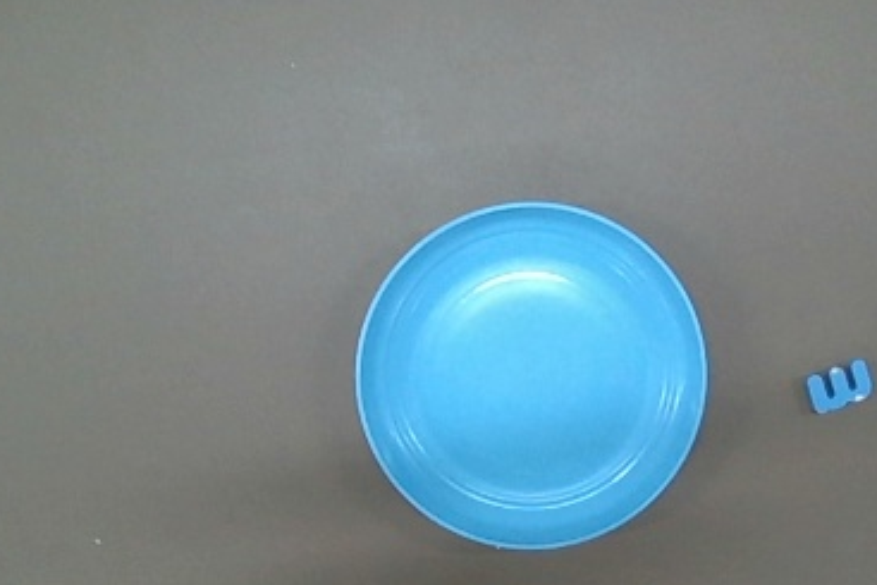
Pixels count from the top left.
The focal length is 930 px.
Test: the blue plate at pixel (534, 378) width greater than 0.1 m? Yes
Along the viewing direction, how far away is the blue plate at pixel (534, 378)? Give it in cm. 54.0
